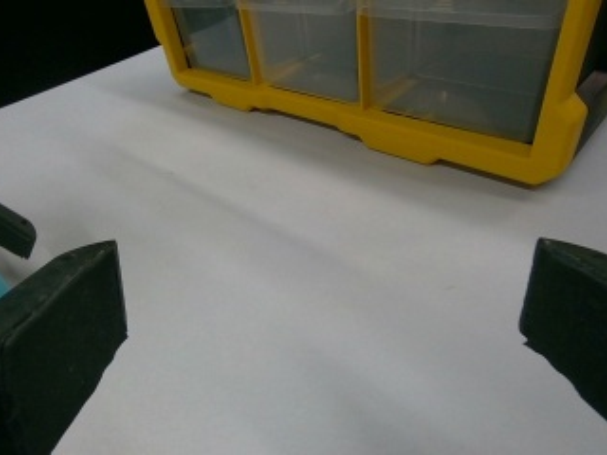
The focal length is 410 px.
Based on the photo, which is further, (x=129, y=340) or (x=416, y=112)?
(x=416, y=112)

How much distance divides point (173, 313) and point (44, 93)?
1.661ft

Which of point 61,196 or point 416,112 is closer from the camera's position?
point 416,112

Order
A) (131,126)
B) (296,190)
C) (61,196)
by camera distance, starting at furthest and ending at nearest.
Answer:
(131,126)
(61,196)
(296,190)

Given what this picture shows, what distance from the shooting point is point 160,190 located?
30.5 cm

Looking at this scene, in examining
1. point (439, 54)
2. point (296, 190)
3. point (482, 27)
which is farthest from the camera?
point (296, 190)

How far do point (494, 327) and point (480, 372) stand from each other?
0.02 meters

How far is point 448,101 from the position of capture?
262 mm

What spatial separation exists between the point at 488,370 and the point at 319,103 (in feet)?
0.76

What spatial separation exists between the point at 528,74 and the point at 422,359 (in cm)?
16.0

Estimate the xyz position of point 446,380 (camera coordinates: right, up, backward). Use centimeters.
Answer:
(5.6, -6.0, -16.4)

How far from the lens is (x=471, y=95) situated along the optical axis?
0.25 m

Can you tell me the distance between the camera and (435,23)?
24.1cm

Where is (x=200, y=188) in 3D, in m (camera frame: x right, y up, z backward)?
(-0.076, 0.028, -0.299)

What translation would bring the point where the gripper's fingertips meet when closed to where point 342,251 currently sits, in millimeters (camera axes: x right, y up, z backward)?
(18, -7, -116)

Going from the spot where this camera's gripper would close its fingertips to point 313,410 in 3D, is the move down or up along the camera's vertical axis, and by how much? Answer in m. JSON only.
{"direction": "down", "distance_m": 0.065}

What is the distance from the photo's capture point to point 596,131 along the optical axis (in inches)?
11.31

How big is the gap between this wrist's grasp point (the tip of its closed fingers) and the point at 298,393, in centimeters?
8.2

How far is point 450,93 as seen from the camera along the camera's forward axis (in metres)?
0.26

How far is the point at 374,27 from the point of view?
0.877 feet

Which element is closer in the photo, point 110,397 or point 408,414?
point 408,414

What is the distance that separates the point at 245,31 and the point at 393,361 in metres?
0.29

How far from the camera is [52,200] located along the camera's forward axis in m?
0.32

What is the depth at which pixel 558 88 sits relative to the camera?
20.7 centimetres

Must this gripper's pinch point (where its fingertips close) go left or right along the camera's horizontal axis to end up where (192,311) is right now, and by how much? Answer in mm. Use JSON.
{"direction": "left", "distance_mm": 60}

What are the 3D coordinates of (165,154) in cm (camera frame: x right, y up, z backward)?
(-11.9, 6.3, -35.0)
